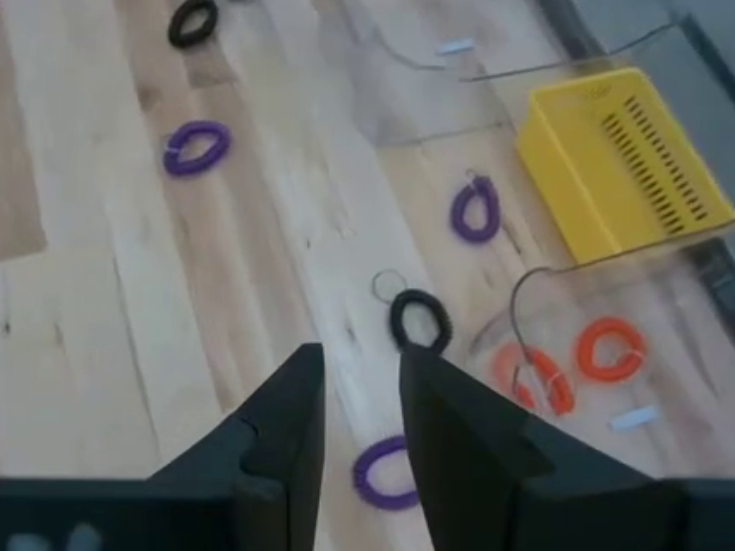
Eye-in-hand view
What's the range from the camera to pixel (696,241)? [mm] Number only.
443
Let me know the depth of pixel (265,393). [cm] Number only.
8
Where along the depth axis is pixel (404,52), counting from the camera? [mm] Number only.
506
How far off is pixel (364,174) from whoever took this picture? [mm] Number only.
449
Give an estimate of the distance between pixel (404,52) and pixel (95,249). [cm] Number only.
32
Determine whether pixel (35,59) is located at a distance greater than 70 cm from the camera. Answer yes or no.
no
